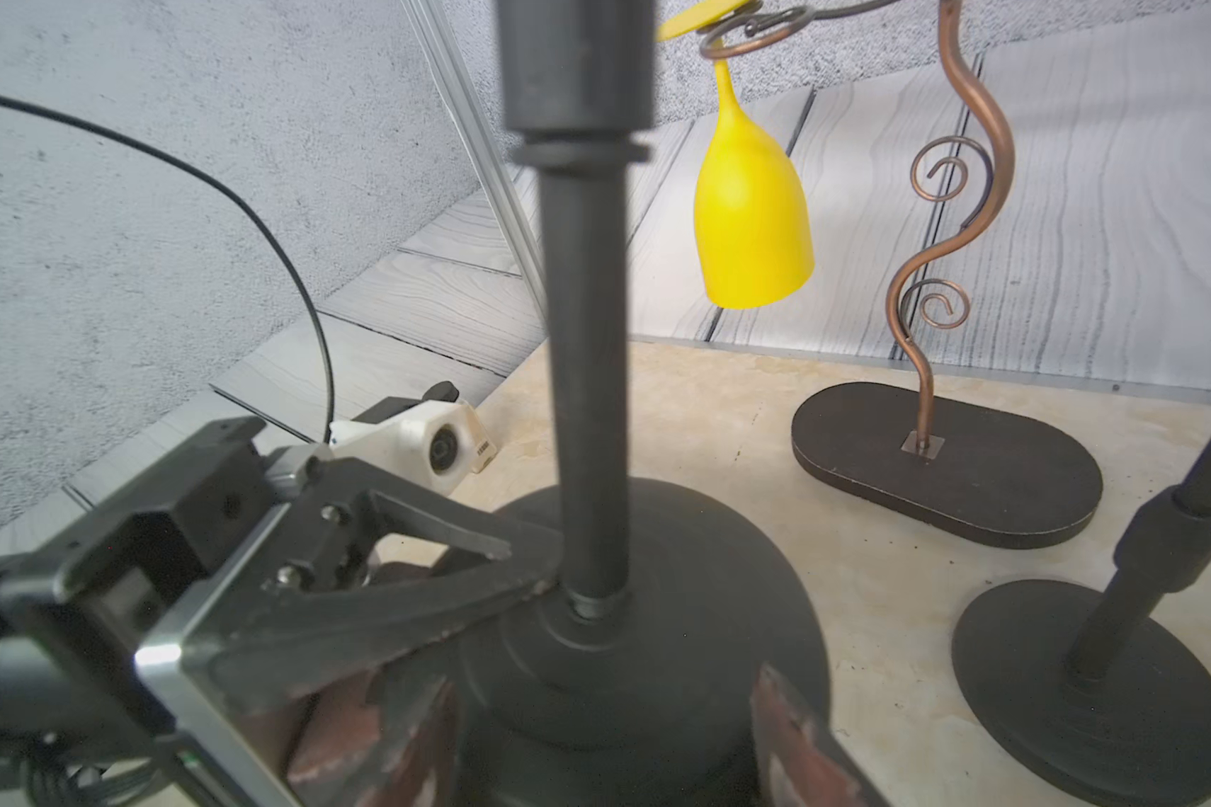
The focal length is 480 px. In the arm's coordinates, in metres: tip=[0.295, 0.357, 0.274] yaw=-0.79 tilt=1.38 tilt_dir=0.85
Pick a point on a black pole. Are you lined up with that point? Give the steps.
Black pole: at (574, 6)
Going straight down, the gripper lands at: (621, 699)
Error right in the image ≈ 0.027 m, after correcting for the viewing angle (in raw pixels, the point is left of the landing spot)
Error up in the image ≈ 0.030 m
Image right, in the arm's axes = (cos(yaw), sin(yaw)) = (cos(-0.79), sin(-0.79)) = (0.704, -0.710)
Image up, in the arm's axes = (-sin(yaw), cos(yaw)) = (0.710, 0.704)
Move = error right · image right + error up · image up = 0.027 · (0.704, -0.710) + 0.030 · (0.710, 0.704) = (0.040, 0.002) m
New position = tip + move = (0.295, 0.357) + (0.040, 0.002) = (0.335, 0.359) m
Distance to move = √(0.040² + 0.002²) = 0.040 m
Lined up (within 0.02 m)? 0.040 ≥ 0.02, so no
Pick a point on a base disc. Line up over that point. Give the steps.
Base disc: at (1008, 486)
Going straight down, the gripper lands at: (621, 699)
Error right in the image ≈ 0.228 m
Error up in the image ≈ 0.205 m
Image right, in the arm's axes = (cos(yaw), sin(yaw)) = (cos(-0.79), sin(-0.79)) = (0.704, -0.710)
Image up, in the arm's axes = (-sin(yaw), cos(yaw)) = (0.710, 0.704)
Move = error right · image right + error up · image up = 0.228 · (0.704, -0.710) + 0.205 · (0.710, 0.704) = (0.306, -0.018) m
New position = tip + move = (0.295, 0.357) + (0.306, -0.018) = (0.601, 0.339) m
Distance to move = √(0.306² + (-0.018)²) = 0.307 m
Lined up before moving (within 0.02 m)? 0.307 ≥ 0.02, so no
